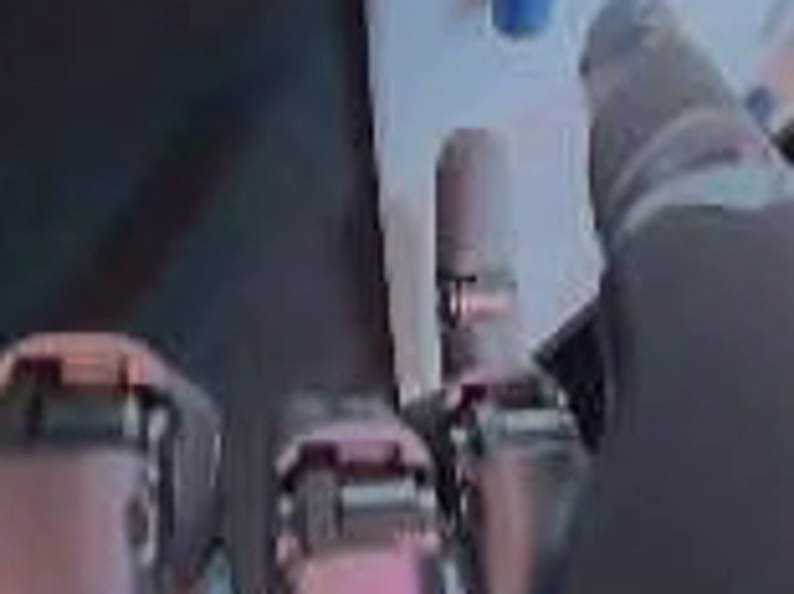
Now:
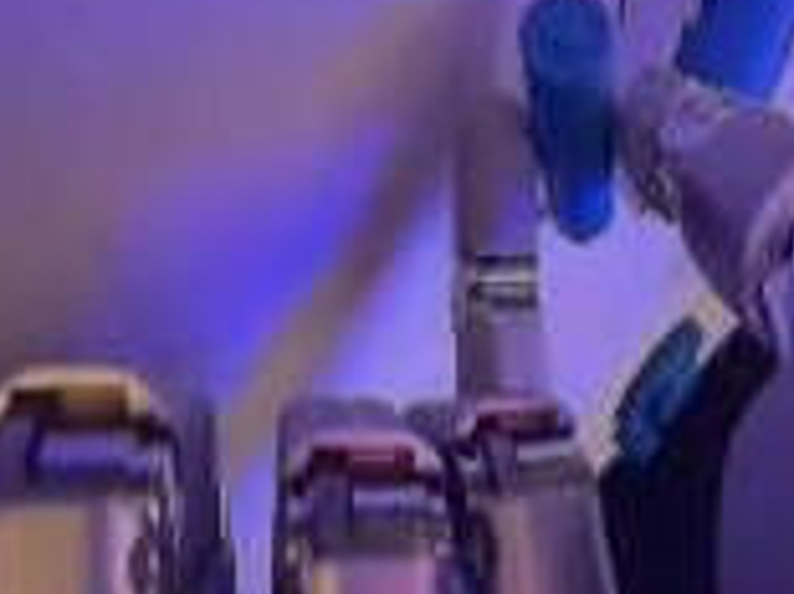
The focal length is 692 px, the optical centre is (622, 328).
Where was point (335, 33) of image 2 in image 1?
out of view
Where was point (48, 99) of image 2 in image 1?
out of view
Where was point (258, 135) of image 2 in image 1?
out of view
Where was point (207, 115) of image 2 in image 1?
out of view
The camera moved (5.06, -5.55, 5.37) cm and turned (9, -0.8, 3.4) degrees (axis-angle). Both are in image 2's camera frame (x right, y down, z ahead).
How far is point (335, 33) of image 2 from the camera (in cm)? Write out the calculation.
Same point in image 1: out of view, so can't triangulate
Depth ≈ 9.4 cm
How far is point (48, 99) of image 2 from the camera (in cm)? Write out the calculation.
Same point in image 1: out of view, so can't triangulate
Depth ≈ 6.3 cm
